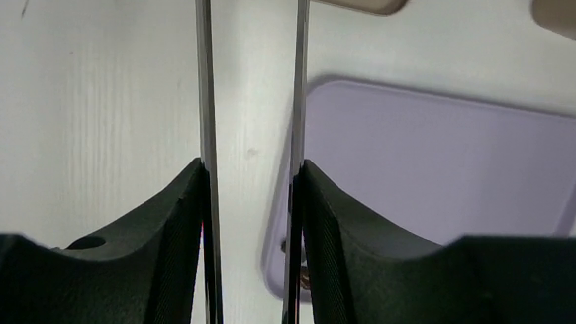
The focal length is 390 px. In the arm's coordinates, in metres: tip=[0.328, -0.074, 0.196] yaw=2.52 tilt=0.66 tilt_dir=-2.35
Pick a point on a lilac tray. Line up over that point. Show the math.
Lilac tray: at (451, 167)
Going straight down, the gripper lands at: (228, 95)
Offset right in the image ≈ 0.209 m
Offset up in the image ≈ -0.073 m
Image right, in the arm's axes = (cos(yaw), sin(yaw)) = (cos(2.52), sin(2.52)) = (-0.813, 0.582)
Image up, in the arm's axes = (-sin(yaw), cos(yaw)) = (-0.582, -0.813)
Move = offset right * image right + offset up * image up = 0.209 * (-0.813, 0.582) + (-0.073) * (-0.582, -0.813) = (-0.127, 0.181) m
Goal = tip + move = (0.328, -0.074) + (-0.127, 0.181) = (0.201, 0.107) m
Distance to move = sqrt((-0.127)^2 + 0.181^2) = 0.221 m
Lined up to begin with (within 0.02 m)? 0.221 >= 0.02, so no
